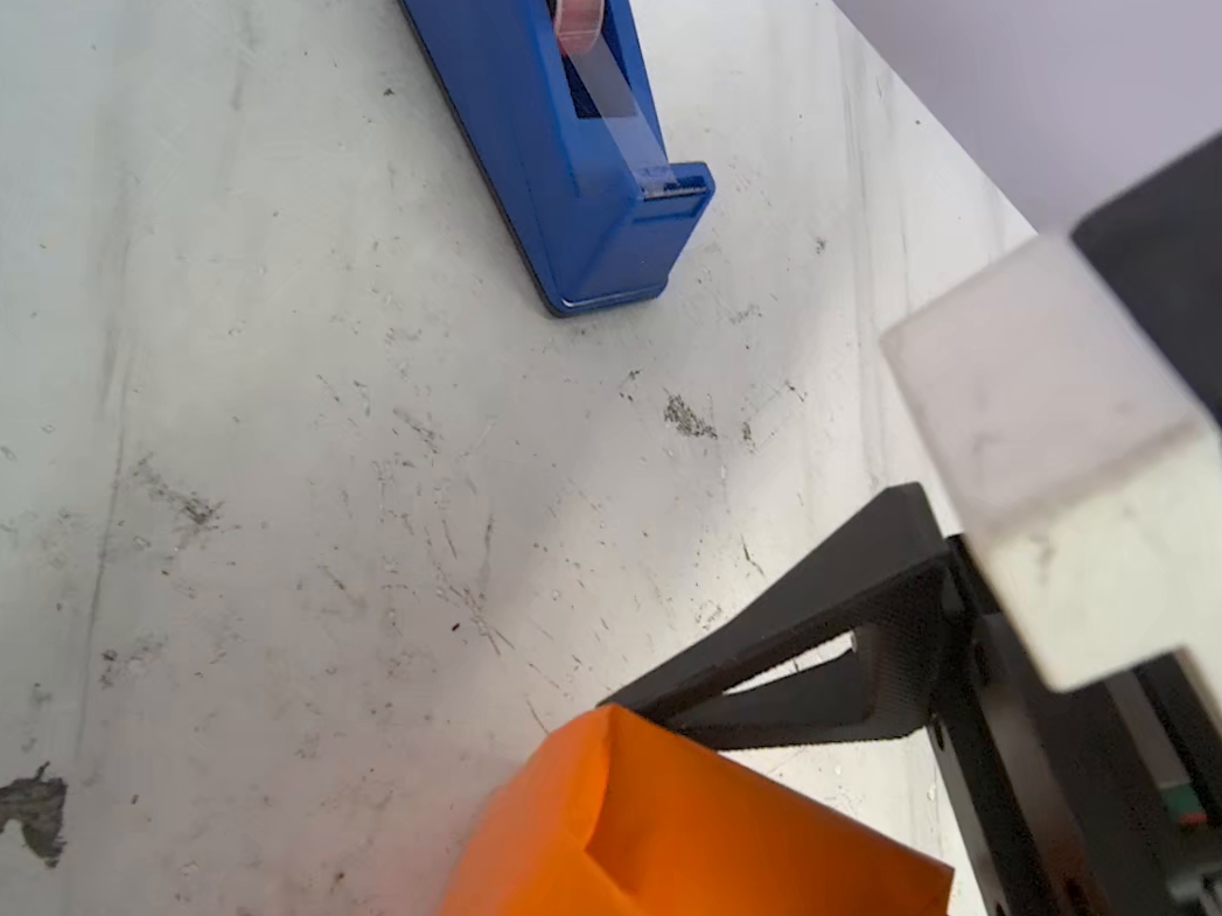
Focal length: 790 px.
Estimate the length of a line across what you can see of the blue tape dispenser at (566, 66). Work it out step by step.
Actual size ≈ 7.8 cm
Edge pixels: (457, 116), (636, 35)
Apparent size = √((636 − 457)² + (116 − 35)²) = 196 px
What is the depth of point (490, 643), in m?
0.273
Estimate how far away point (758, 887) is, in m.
0.153
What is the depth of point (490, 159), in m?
0.318
